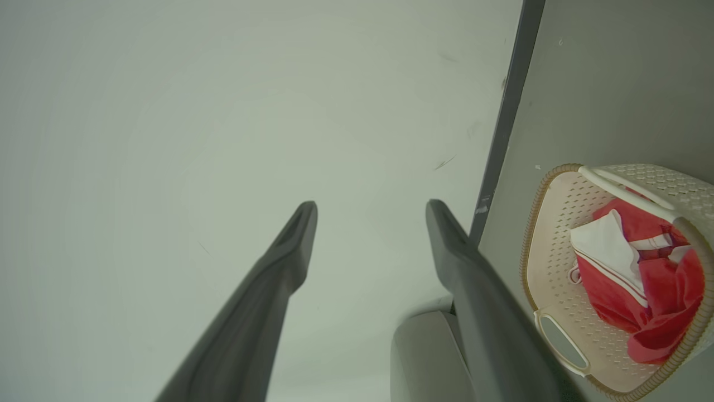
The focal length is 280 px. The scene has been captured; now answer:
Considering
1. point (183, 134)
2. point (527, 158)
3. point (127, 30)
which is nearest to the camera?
point (127, 30)

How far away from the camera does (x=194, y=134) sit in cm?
48.4

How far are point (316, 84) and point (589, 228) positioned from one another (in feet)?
1.63

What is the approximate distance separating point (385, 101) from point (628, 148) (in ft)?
1.30

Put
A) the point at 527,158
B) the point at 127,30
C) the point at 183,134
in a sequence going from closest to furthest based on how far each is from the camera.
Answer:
the point at 127,30 < the point at 183,134 < the point at 527,158

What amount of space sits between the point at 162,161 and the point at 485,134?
0.69 metres

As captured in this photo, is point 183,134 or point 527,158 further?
point 527,158

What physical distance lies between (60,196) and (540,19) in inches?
36.98

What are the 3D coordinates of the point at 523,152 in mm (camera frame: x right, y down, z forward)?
(366, -97, 606)

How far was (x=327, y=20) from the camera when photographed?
17.29 inches

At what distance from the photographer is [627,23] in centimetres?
35.1

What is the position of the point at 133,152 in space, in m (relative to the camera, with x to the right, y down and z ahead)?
(-0.399, -0.077, 0.473)

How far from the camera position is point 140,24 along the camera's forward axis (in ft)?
1.27

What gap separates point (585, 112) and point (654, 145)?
0.382ft

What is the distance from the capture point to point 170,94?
0.45m

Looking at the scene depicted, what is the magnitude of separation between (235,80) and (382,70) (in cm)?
26.2

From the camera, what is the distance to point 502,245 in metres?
0.74

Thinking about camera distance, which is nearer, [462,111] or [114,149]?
[114,149]

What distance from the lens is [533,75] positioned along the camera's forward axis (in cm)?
53.2

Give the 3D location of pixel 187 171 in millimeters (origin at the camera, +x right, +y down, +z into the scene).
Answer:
(-319, -45, 505)

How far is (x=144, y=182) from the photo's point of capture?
49.8cm

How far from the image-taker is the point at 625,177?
276mm

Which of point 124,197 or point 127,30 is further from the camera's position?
point 124,197
